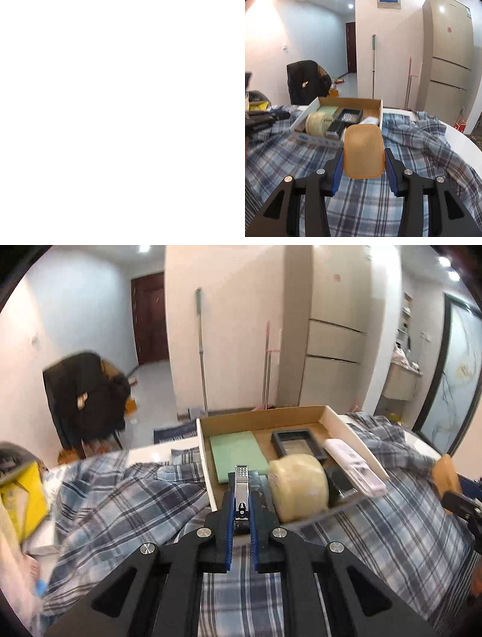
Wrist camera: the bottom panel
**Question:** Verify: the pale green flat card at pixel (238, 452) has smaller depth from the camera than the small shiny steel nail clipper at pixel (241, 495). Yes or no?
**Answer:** no

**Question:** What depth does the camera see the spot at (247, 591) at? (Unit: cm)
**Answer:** 14.0 centimetres

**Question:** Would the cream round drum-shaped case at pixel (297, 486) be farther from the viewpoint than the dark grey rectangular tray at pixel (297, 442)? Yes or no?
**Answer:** no

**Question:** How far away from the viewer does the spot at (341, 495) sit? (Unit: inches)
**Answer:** 6.6 inches

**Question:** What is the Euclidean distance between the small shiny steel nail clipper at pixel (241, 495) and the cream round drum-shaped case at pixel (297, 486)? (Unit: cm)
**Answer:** 6.2 centimetres

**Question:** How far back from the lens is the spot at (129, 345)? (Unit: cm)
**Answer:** 278.1 centimetres

